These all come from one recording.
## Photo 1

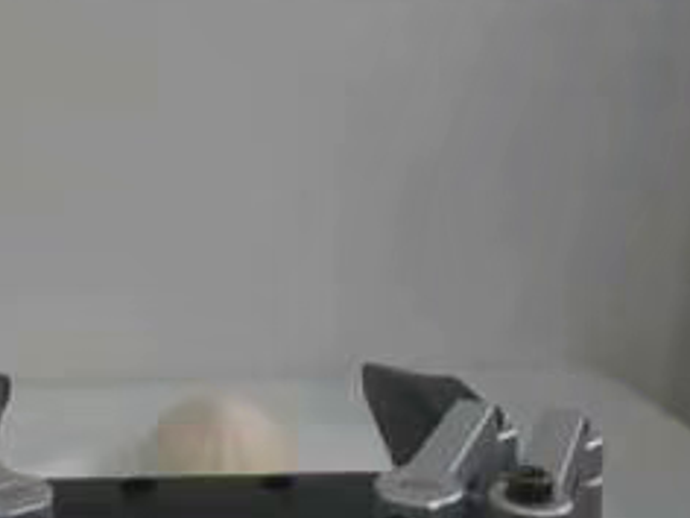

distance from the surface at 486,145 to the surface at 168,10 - 251 mm
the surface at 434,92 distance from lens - 706 mm
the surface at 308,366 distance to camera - 729 mm
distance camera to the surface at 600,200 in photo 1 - 758 mm
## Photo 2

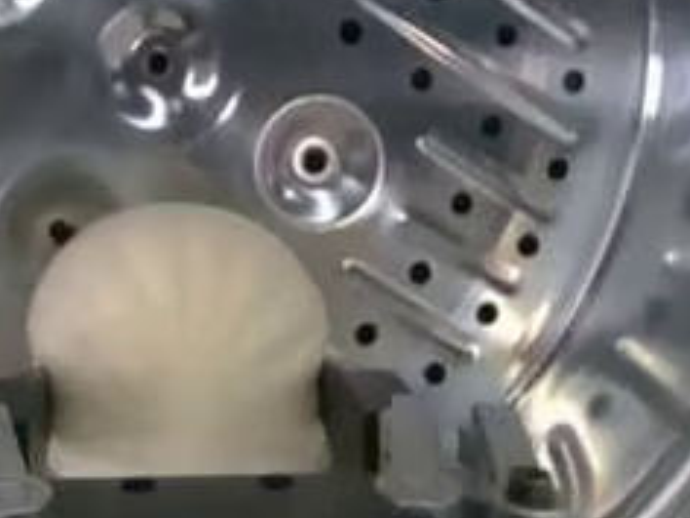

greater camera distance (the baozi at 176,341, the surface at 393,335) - the surface at 393,335
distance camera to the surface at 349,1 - 259 mm
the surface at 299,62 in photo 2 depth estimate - 257 mm
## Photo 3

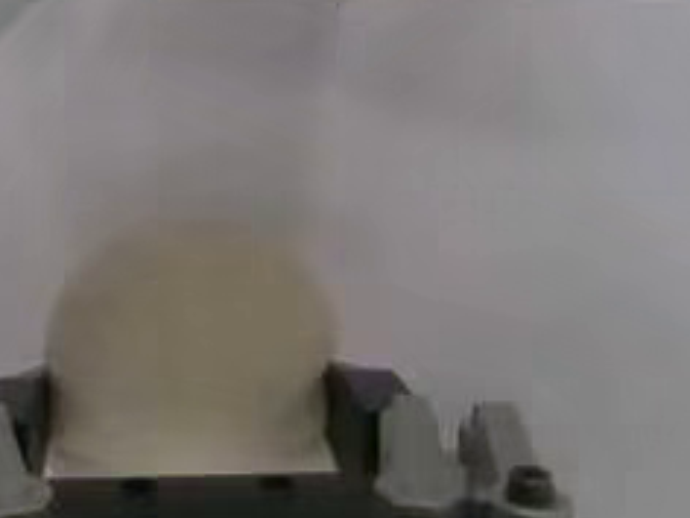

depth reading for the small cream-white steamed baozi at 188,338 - 230 mm
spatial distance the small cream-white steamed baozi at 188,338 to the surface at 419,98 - 108 mm
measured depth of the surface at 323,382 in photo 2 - 240 mm
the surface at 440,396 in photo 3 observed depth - 302 mm
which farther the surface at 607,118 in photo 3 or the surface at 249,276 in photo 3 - the surface at 607,118 in photo 3
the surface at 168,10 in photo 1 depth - 642 mm
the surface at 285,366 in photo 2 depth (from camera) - 236 mm
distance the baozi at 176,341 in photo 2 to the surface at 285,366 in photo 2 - 27 mm
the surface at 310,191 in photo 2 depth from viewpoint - 264 mm
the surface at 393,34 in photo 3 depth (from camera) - 284 mm
